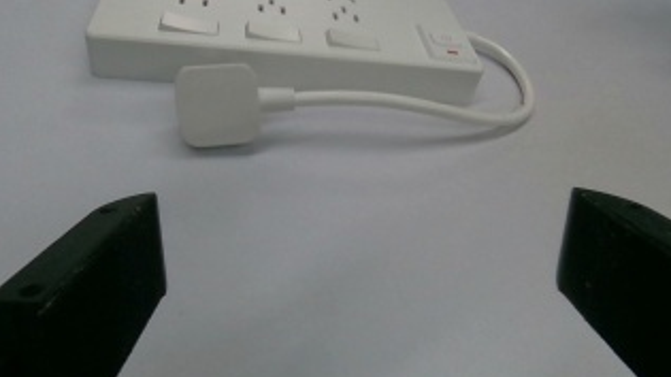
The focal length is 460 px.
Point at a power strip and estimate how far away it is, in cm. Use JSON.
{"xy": [324, 37], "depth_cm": 25.5}
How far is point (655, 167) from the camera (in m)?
0.266
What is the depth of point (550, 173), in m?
0.247
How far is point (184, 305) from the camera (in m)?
0.164
